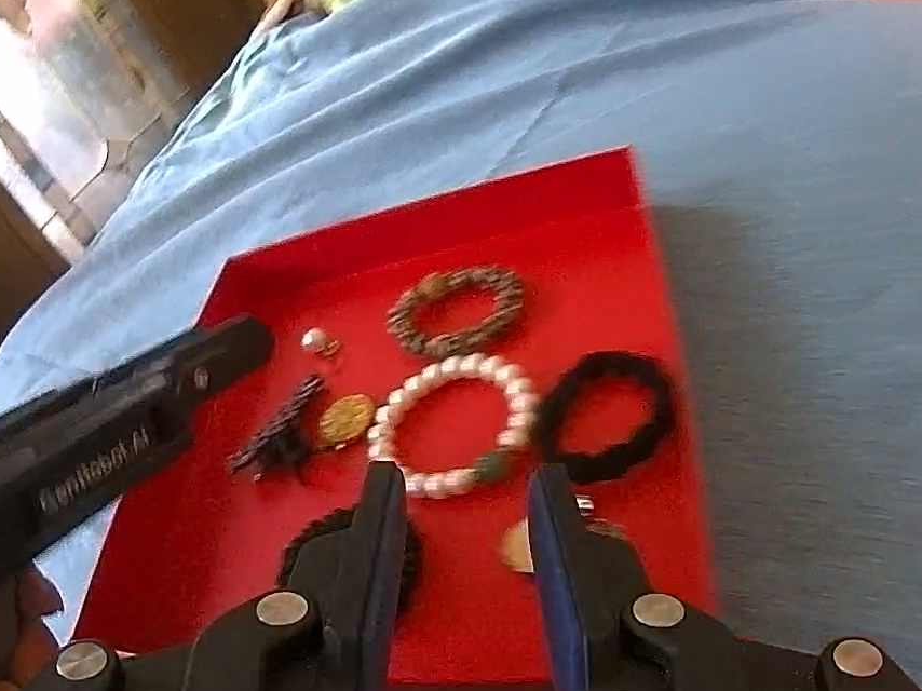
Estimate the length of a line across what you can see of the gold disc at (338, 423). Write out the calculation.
Real span ~ 3.1 cm
Edge pixels: (316, 435), (377, 404)
Apparent span = sqrt((377 - 316)**2 + (435 - 404)**2) = 68 px
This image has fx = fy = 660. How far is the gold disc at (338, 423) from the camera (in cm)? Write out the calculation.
Depth = focal length * real span / apparent span = 660 * 3.1 / 68 = 30.1 cm
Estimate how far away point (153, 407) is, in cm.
14.4
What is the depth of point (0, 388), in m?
0.457
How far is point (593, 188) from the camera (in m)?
0.319
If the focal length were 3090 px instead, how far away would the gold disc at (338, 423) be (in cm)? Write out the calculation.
Depth = focal length * real span / apparent span = 3090 * 3.1 / 68 = 140.9 cm
